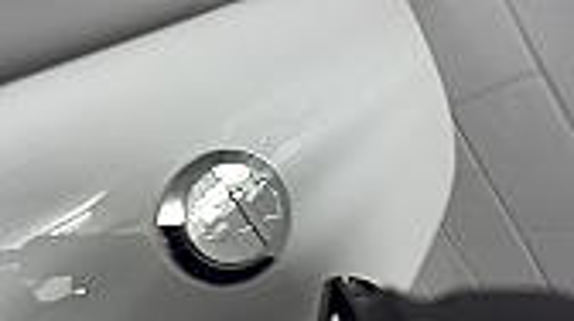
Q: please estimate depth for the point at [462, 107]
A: 11.3 in
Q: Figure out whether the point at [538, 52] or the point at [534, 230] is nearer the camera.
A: the point at [538, 52]
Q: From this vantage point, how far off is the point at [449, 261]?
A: 15.6 in
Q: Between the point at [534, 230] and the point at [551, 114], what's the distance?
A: 4.8 in
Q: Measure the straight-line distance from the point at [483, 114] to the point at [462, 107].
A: 0.7 in
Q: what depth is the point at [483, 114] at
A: 10.9 in
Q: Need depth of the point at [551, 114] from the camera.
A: 9.5 in
